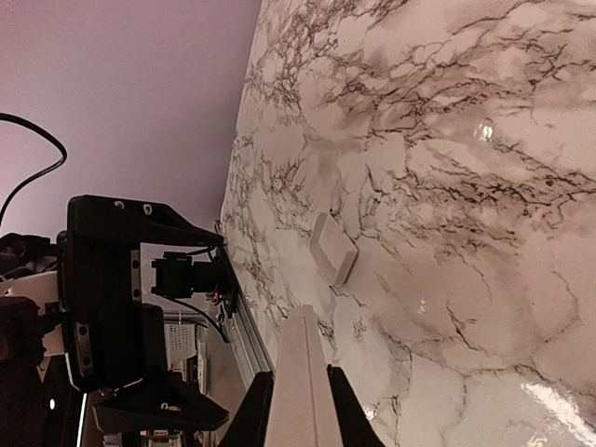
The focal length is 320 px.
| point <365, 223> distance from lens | 21.9 cm. |
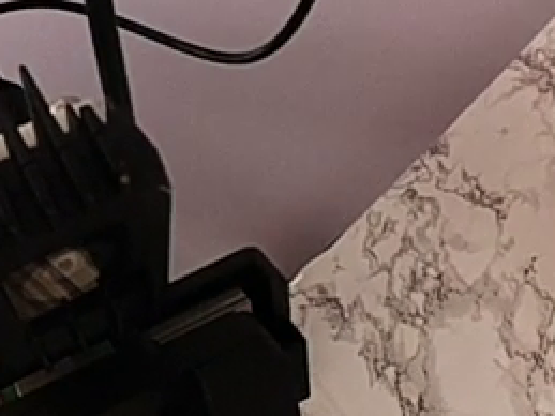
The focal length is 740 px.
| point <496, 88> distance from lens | 67.5 cm. |
